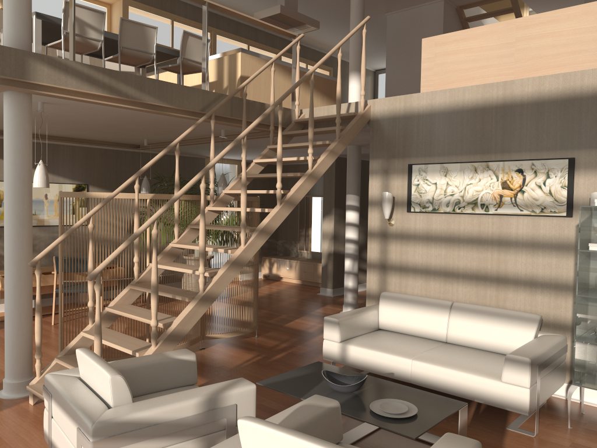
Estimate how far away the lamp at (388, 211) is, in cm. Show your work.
Endpoints: (387, 191), (389, 225)
Real size ≈ 34.9 cm
Size in the image = √((389 − 387)² + (225 − 191)²) = 34 px
Focal length ≈ 520 px
Depth = focal length × real size ÷ size in the image = 520 × 34.9 ÷ 34 = 533.8 cm
